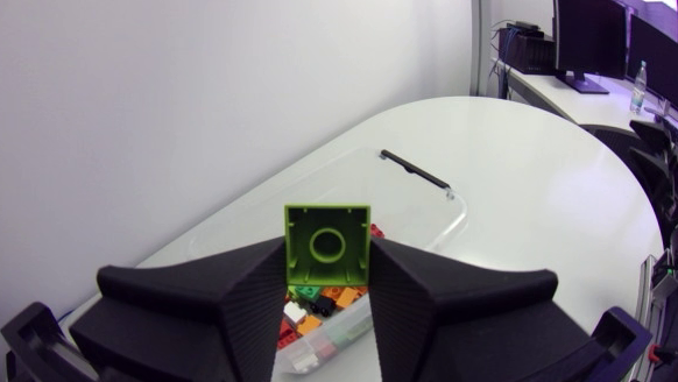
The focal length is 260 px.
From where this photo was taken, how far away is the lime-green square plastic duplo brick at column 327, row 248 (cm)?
11.0 centimetres.
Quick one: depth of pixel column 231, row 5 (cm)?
39.7 centimetres.
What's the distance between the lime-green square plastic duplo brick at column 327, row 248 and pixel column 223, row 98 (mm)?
494 millimetres.
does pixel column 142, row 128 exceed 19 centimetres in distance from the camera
Yes.
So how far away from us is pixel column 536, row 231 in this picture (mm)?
397 millimetres.
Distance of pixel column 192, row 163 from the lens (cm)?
50.1 centimetres.
